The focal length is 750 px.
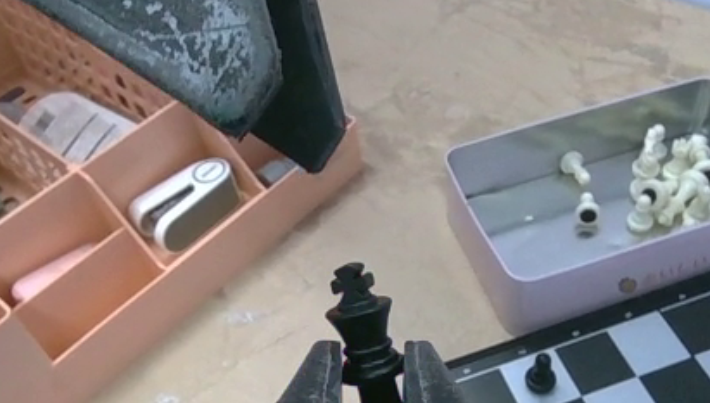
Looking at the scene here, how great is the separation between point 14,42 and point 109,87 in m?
0.128

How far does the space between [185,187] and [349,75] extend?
203mm

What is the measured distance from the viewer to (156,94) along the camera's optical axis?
505mm

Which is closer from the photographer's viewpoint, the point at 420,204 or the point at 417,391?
the point at 417,391

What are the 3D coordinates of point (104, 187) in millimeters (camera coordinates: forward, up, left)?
(446, 7, 146)

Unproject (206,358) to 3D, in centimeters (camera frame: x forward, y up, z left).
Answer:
(43.4, -9.2, 8.7)

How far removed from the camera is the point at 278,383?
41.7 centimetres

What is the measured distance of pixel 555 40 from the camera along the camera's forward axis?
61.5 centimetres

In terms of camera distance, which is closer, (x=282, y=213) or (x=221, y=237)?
(x=221, y=237)

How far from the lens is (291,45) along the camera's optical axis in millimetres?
157

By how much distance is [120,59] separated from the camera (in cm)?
11.4

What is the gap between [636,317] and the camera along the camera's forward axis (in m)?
0.397

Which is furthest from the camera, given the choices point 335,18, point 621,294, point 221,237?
point 335,18

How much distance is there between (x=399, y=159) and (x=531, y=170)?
0.094 meters

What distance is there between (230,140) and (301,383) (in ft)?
1.284

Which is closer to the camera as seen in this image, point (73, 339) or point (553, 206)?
point (73, 339)

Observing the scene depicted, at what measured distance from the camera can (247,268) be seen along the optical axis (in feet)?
1.578

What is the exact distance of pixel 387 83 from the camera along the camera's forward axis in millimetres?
601

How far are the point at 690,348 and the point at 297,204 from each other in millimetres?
252

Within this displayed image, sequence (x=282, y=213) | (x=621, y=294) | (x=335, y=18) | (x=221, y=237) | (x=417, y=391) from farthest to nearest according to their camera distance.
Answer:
(x=335, y=18) > (x=282, y=213) > (x=221, y=237) > (x=621, y=294) > (x=417, y=391)

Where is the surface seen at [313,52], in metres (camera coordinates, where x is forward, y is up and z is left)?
(0.156, 0.030, 0.008)

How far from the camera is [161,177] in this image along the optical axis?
18.63 inches

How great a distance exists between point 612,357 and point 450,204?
13.8 cm
